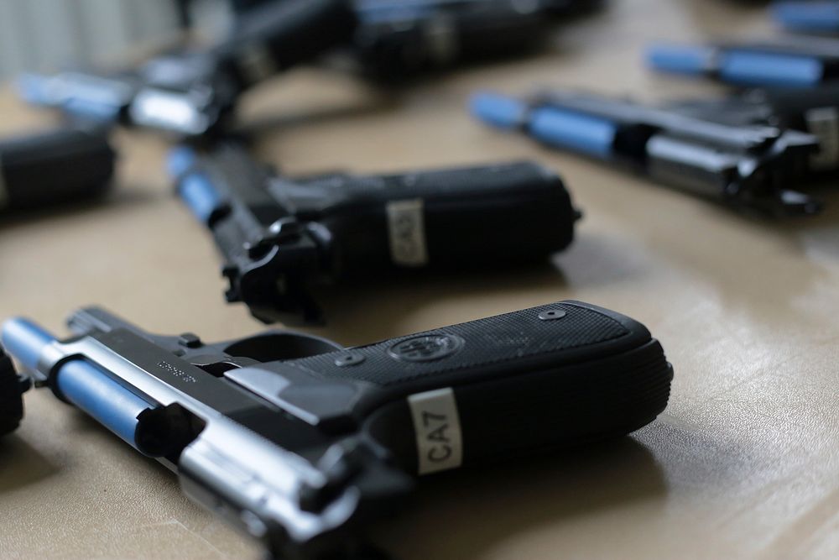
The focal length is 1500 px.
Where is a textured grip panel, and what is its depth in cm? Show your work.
Pixel: (478, 348)
Edges: (294, 363), (642, 328)
Span in the image = √((642 - 294)² + (363 - 328)²) = 350 px
Actual span ≈ 9.7 cm
Distance = focal length · actual span / span in the image = 1500 · 9.7 / 350 = 41.6 cm
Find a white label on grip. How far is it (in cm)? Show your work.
Pixel: (436, 430)
Edges: (432, 390), (441, 469)
Span in the image = √((441 - 432)² + (469 - 390)²) = 80 px
Actual span ≈ 2.1 cm
Distance = focal length · actual span / span in the image = 1500 · 2.1 / 80 = 39.4 cm
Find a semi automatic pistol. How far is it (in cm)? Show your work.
Pixel: (364, 225)
Edges: (200, 222), (575, 218)
Span in the image = √((575 - 200)² + (222 - 218)²) = 375 px
Actual span ≈ 13.7 cm
Distance = focal length · actual span / span in the image = 1500 · 13.7 / 375 = 54.8 cm
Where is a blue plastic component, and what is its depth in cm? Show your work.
Pixel: (770, 69)
Edges: (720, 66), (823, 72)
Span in the image = √((823 - 720)² + (72 - 66)²) = 103 px
Actual span ≈ 5.0 cm
Distance = focal length · actual span / span in the image = 1500 · 5.0 / 103 = 72.8 cm
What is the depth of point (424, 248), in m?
0.549
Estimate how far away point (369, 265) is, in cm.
54.9
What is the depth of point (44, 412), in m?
0.483
